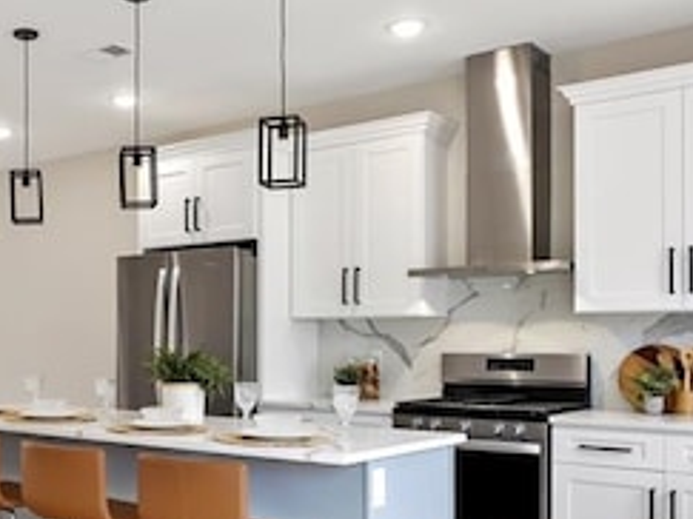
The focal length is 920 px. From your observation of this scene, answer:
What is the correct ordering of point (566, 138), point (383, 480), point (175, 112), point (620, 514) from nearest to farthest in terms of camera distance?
1. point (383, 480)
2. point (620, 514)
3. point (566, 138)
4. point (175, 112)

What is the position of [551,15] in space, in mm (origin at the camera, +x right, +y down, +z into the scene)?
(866, -1060, 4641)

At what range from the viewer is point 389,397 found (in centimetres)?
549

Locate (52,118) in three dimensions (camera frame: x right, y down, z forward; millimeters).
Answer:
(-1937, -934, 6014)

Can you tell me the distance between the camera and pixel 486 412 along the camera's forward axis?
4.54 meters

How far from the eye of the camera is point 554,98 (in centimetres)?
519

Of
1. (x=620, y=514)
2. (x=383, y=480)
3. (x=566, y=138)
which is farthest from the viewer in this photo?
(x=566, y=138)

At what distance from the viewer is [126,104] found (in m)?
5.77

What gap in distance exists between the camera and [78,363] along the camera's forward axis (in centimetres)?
700

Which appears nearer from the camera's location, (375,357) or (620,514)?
(620,514)

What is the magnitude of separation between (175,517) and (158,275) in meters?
3.19

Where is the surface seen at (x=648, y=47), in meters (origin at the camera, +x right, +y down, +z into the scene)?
(1.38, -0.97, 5.01)

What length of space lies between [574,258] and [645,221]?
36 centimetres

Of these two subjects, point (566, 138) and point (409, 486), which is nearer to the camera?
point (409, 486)

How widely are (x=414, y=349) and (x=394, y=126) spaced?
1241 millimetres

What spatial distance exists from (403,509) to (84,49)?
115 inches

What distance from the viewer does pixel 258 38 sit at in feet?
15.4

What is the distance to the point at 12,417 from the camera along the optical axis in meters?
3.66

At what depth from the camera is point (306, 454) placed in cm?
270

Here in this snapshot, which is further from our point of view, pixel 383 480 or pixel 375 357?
pixel 375 357

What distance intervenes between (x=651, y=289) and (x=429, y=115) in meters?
1.45

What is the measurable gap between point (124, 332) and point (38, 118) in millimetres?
1537

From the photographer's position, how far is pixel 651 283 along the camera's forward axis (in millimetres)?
4537
